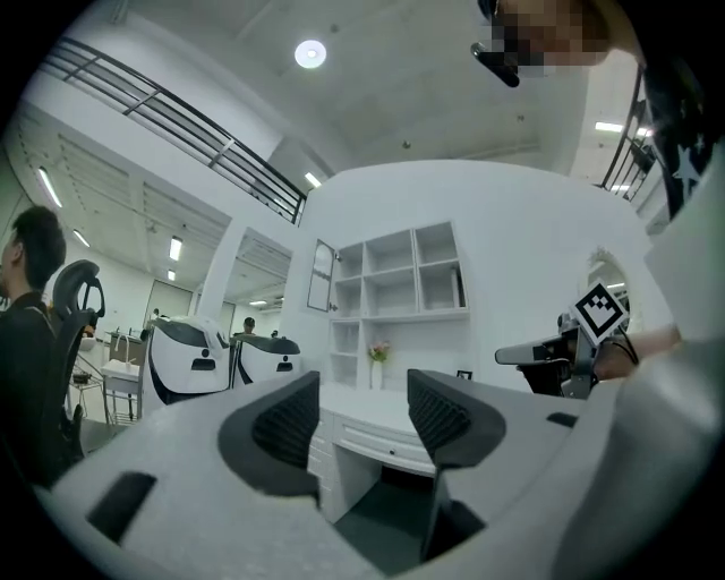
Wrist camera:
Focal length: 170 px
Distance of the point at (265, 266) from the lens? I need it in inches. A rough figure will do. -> About 129 in.
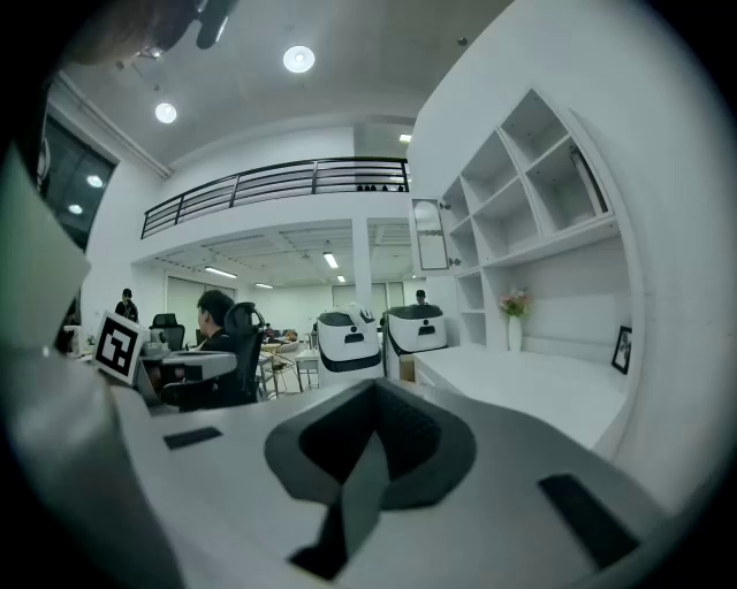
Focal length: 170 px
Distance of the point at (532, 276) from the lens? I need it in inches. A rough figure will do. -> About 30 in.
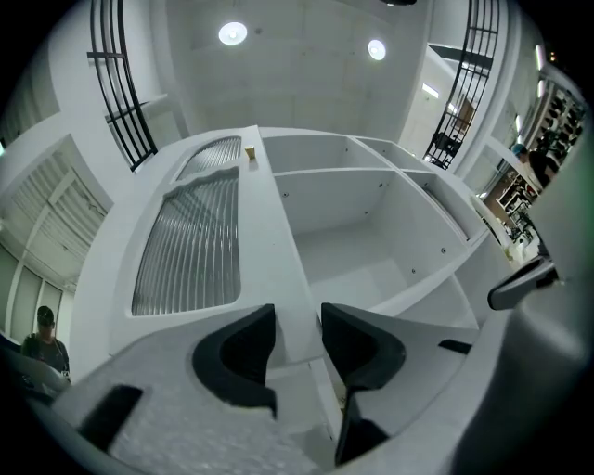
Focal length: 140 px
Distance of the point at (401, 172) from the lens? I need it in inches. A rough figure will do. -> About 15 in.
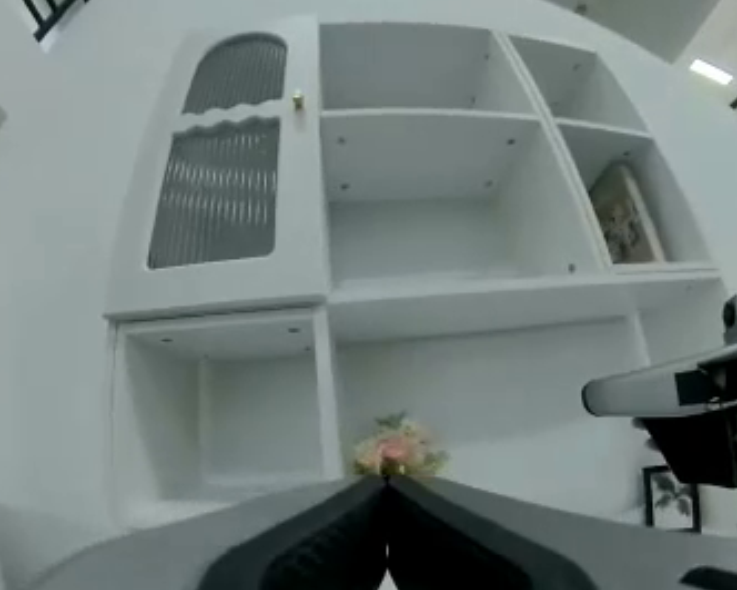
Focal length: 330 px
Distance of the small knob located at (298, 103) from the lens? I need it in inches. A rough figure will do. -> About 19 in.
